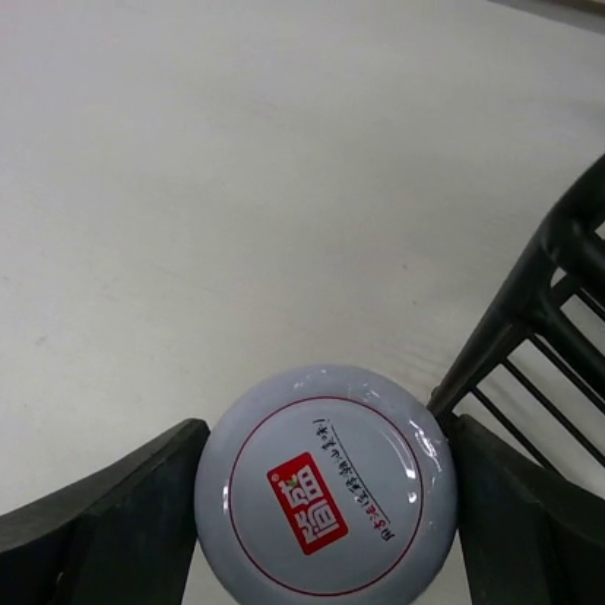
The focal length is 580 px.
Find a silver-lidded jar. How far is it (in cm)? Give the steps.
Location: (326, 499)
Edges: (195, 500), (455, 500)
Size in the image = 455 - 195 = 260 px
Actual size ~ 5.6 cm
Distance = focal length * actual size / size in the image = 580 * 5.6 / 260 = 12.5 cm
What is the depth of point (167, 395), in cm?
23.7
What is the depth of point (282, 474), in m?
0.124
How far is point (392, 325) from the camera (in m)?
0.240
